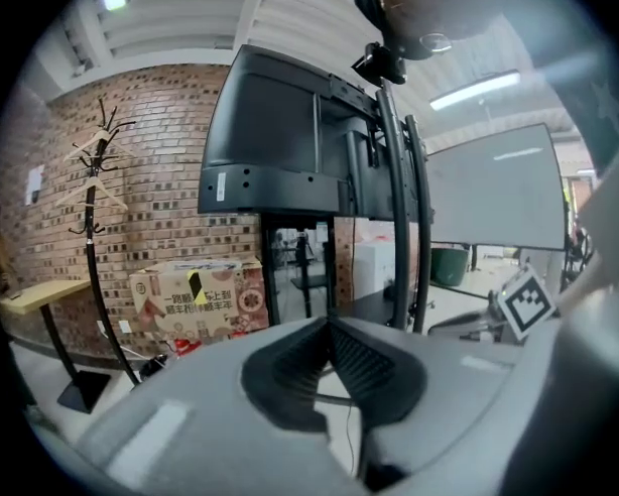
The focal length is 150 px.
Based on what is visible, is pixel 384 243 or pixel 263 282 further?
pixel 384 243

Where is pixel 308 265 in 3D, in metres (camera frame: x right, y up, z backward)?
(-0.003, -0.085, -0.727)

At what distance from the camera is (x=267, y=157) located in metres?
0.311

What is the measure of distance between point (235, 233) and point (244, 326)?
55.5 centimetres

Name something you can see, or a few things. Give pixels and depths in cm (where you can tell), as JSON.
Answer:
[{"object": "printed cardboard box", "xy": [199, 296], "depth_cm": 51.8}, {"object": "branched coat rack", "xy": [91, 220]}]

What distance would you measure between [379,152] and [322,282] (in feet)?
2.081

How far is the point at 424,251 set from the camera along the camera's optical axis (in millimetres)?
526

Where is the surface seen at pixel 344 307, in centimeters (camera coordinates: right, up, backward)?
(14.9, -26.3, -62.9)

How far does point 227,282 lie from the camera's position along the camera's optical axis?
0.567 meters

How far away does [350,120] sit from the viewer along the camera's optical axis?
16.33 inches

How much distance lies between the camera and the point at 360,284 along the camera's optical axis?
115.9cm

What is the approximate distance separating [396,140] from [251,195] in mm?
461

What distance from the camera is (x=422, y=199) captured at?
50.1 cm

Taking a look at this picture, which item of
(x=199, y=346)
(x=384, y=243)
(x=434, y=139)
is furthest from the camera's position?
(x=434, y=139)

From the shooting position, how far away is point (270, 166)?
0.310m

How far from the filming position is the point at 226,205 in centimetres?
27.4

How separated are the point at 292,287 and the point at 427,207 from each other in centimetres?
68.1

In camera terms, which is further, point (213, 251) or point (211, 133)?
point (213, 251)
